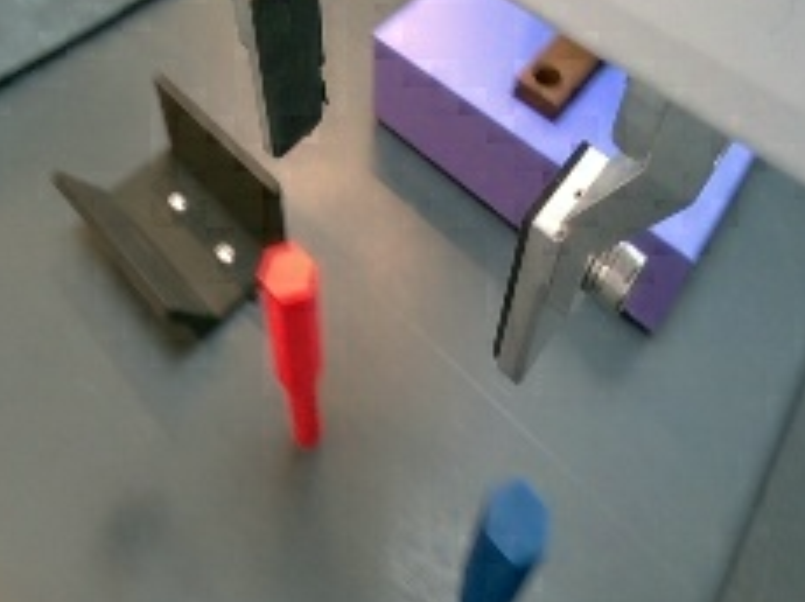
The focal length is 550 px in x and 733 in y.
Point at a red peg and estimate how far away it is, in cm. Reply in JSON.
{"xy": [288, 278], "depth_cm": 21.9}
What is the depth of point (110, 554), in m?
0.269
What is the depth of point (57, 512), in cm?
27.8
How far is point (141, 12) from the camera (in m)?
0.487
